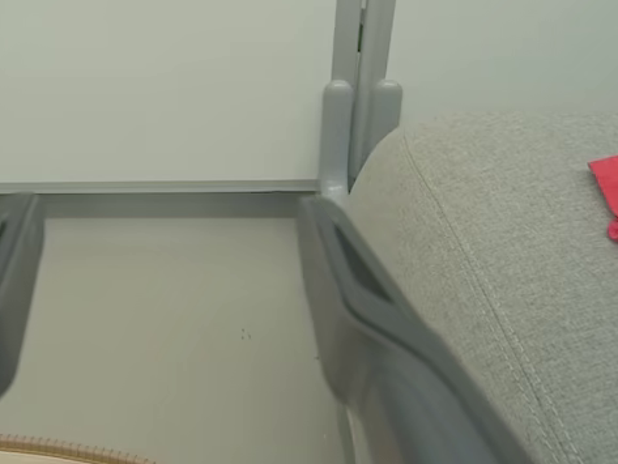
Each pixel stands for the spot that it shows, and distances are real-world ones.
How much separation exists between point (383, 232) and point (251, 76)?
452 mm

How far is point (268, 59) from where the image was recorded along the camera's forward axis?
88.0 centimetres

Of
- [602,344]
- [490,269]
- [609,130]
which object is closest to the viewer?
[602,344]

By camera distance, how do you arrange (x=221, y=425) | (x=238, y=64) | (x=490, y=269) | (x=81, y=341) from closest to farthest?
(x=490, y=269)
(x=221, y=425)
(x=81, y=341)
(x=238, y=64)

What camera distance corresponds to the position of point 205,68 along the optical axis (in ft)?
2.867

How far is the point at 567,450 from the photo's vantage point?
318mm

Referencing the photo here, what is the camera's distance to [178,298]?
86.3cm

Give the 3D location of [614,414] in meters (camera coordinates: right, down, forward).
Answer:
(0.127, 0.077, 0.321)

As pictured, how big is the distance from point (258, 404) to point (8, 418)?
275 mm

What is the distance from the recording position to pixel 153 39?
83.9cm

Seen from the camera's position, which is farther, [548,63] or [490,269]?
[548,63]

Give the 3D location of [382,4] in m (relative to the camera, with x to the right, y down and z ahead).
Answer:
(0.095, -0.296, 0.856)

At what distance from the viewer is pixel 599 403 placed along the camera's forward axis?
12.91 inches

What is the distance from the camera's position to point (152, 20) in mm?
824

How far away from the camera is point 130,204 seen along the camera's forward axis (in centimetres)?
102.8

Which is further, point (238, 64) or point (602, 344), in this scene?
point (238, 64)

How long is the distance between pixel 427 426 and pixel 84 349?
0.763 metres

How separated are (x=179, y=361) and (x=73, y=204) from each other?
391 millimetres

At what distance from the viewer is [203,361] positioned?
77.8cm

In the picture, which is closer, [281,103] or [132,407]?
[132,407]

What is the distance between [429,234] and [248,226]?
1.870 ft

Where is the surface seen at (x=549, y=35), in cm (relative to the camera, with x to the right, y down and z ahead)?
(30.7, -25.8, 90.8)

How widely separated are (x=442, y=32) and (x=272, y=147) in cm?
27.4
